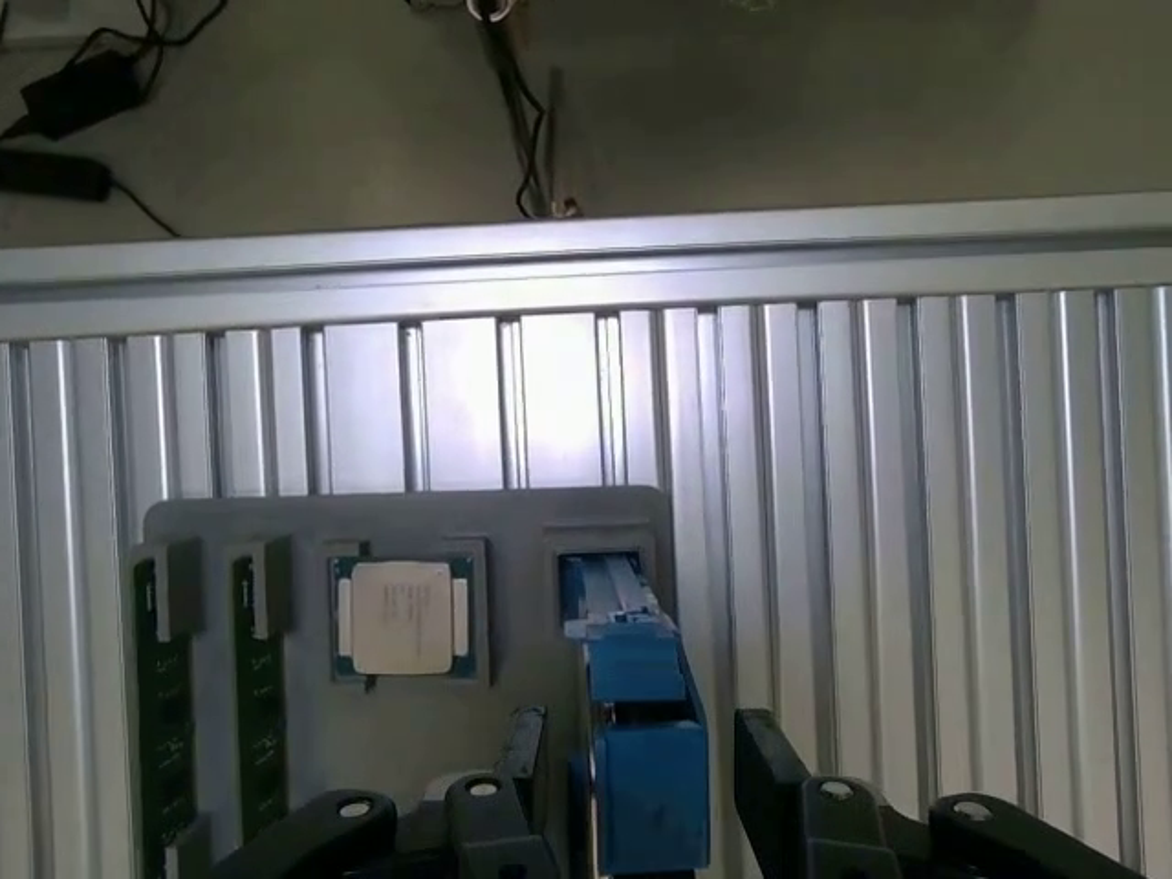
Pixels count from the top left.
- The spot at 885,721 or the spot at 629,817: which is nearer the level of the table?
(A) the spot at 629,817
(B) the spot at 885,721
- B
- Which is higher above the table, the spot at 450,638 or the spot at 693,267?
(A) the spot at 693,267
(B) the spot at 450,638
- B
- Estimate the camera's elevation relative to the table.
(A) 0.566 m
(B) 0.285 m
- B
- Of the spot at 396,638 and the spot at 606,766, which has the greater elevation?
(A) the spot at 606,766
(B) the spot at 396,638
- A
